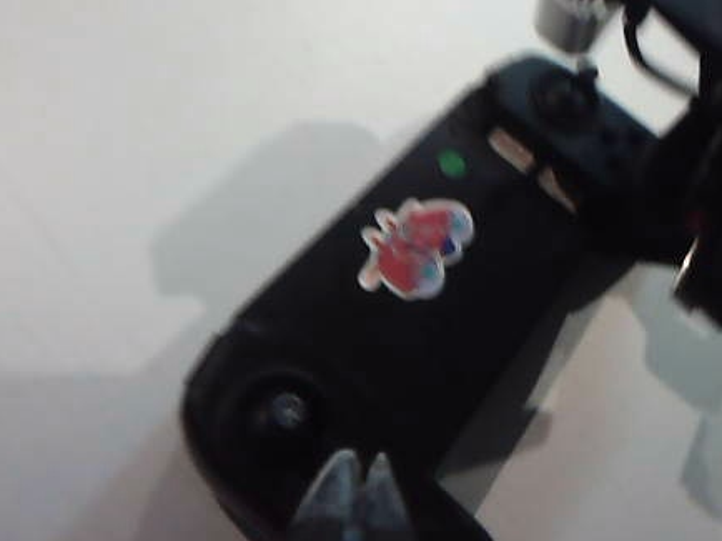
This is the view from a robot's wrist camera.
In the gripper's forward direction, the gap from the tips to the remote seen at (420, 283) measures 156 millimeters.
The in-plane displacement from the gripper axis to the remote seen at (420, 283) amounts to 3 millimeters to the right and 82 millimeters down.
